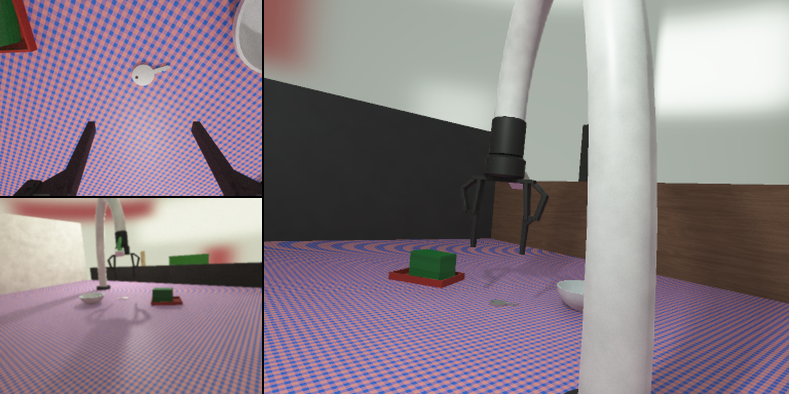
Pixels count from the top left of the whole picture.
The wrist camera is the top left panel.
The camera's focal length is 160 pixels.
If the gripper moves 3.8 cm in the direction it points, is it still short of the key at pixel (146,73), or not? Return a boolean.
true
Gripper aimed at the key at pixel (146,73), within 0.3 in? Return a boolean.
false
